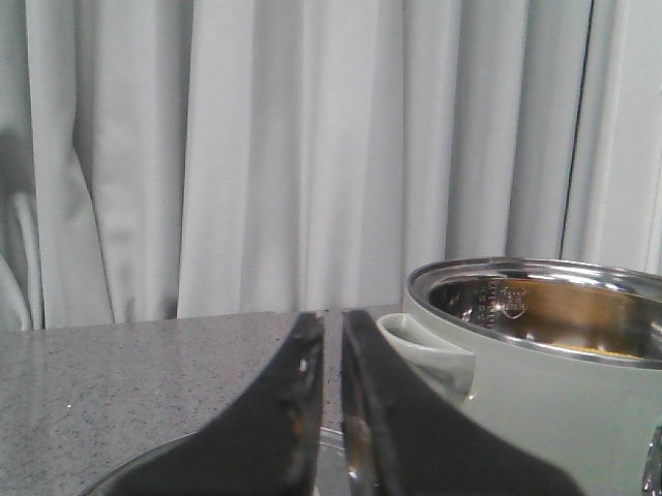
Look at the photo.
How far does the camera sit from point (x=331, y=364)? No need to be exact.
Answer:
approx. 57 cm
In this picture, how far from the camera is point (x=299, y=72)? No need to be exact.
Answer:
approx. 71 cm
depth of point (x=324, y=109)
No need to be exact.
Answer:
approx. 71 cm
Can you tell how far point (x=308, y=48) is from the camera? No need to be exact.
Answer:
approx. 70 cm
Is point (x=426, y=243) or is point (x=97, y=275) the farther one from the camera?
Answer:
point (x=426, y=243)
